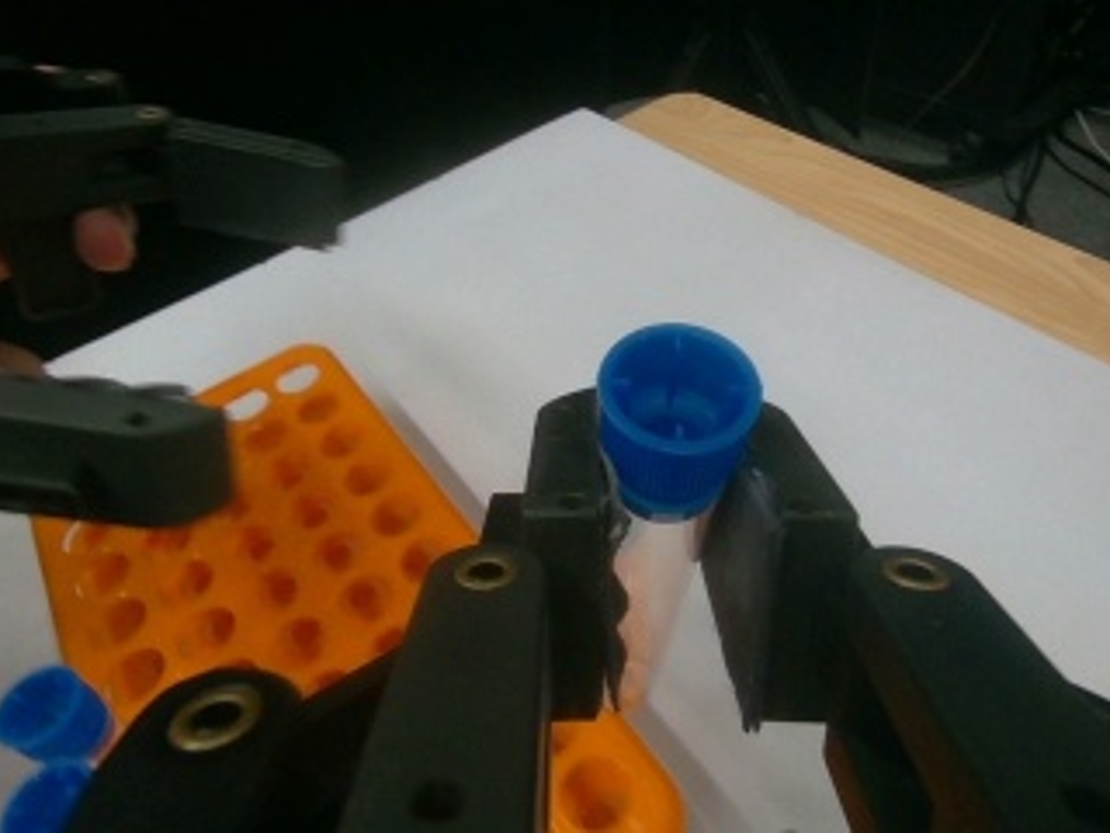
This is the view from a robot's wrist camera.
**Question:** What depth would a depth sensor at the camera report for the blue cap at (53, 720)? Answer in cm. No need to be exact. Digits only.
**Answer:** 15

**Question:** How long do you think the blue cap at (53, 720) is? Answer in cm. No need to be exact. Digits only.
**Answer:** 2

